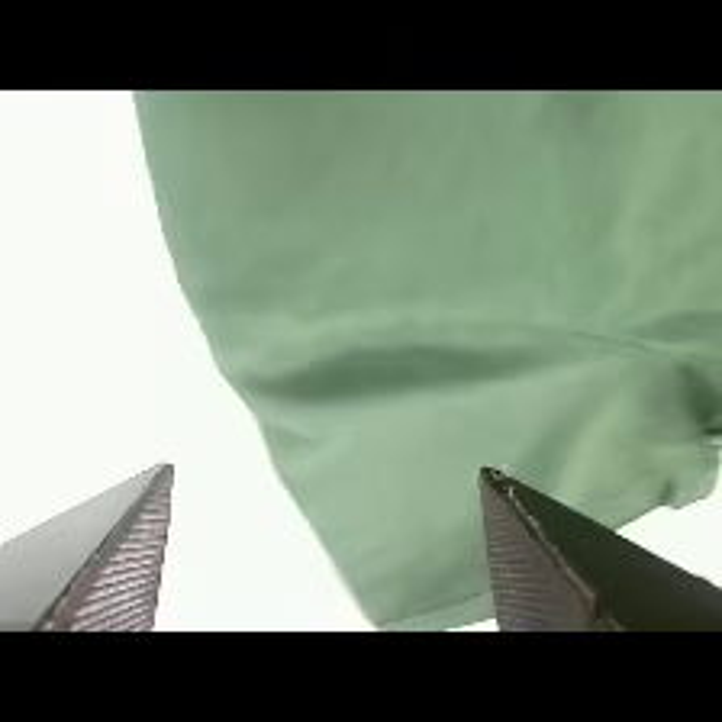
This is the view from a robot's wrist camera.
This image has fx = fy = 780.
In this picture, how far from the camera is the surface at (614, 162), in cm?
Approximately 22.7 centimetres
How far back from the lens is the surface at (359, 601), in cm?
Approximately 34.6 centimetres
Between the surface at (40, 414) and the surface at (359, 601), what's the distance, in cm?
Approximately 18.2 centimetres
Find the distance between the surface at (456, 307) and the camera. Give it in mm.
Approximately 243 millimetres
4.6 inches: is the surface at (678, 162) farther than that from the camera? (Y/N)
Y
